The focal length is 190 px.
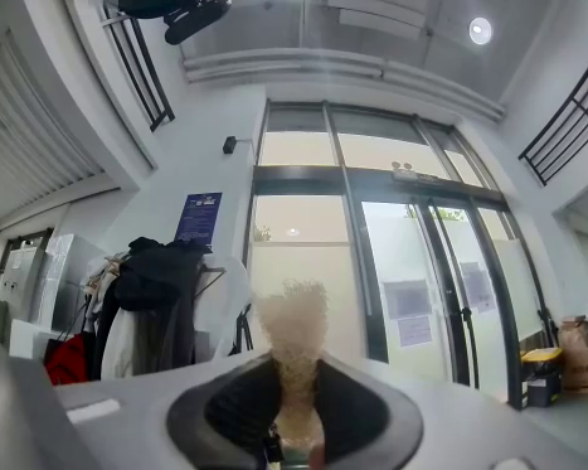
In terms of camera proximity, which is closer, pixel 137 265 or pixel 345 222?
pixel 137 265

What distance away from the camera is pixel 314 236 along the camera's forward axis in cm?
168.2

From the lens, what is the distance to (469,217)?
1804mm

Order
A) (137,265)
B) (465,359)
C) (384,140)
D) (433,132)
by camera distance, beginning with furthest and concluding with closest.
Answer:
(433,132) → (384,140) → (465,359) → (137,265)

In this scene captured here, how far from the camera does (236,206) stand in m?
1.388

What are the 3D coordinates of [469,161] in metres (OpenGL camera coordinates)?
(3.000, 1.365, -2.484)

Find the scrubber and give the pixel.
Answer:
[294,326]

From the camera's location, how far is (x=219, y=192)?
57.31 inches

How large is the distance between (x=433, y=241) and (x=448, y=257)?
0.222 metres

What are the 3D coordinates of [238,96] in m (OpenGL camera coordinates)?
(-0.801, 2.009, -2.411)

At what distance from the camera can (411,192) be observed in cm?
190.2

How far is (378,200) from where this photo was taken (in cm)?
186.5

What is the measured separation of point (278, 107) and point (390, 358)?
365.2 centimetres

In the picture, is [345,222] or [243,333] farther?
[345,222]

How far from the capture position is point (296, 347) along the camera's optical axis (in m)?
0.080

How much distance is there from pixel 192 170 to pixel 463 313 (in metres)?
2.756

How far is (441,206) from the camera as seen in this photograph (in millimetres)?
1860

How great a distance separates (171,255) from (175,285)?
0.215 m
